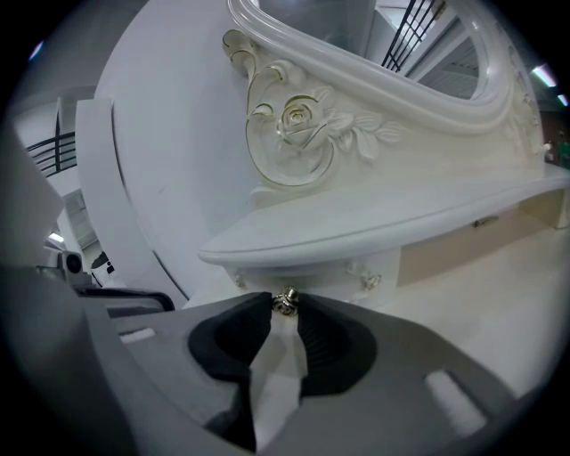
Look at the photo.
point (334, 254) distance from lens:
6.3 centimeters
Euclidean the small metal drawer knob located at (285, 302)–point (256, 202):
16.9 centimeters
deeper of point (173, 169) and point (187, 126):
point (173, 169)
